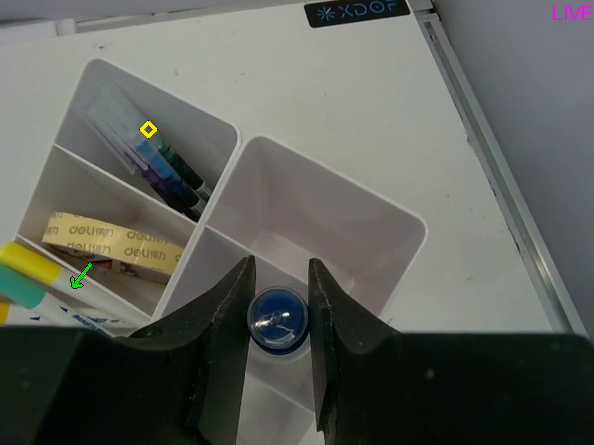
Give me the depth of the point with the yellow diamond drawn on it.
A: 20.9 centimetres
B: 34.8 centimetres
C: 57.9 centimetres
A
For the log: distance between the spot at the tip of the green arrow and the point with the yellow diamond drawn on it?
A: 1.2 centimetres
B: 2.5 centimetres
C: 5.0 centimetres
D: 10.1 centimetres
D
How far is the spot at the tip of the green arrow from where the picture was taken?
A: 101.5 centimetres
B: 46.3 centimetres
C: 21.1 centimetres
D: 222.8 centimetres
C
